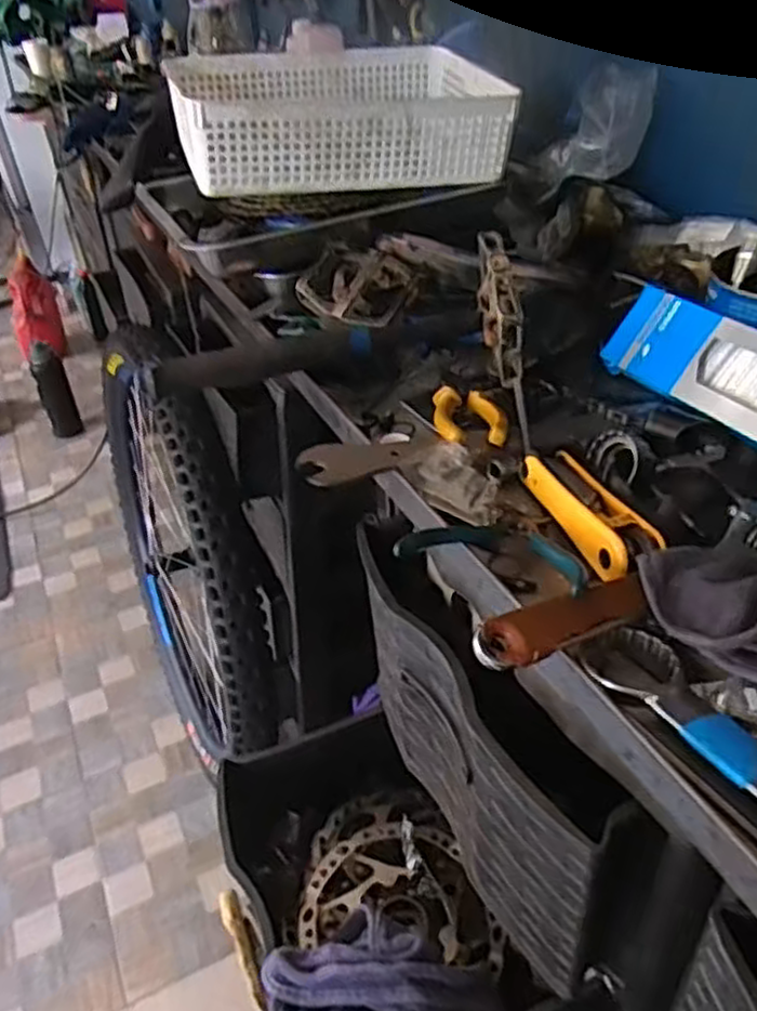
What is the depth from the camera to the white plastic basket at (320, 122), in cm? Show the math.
Edge pixels: (174, 120), (520, 106)
Physical size across the line of sight ≈ 36.8 cm
Size in pixels = √((520 − 174)² + (120 − 106)²) = 346 px
Focal length ≈ 780 px
Depth = focal length × physical size / size in pixels = 780 × 36.8 / 346 = 83.0 cm
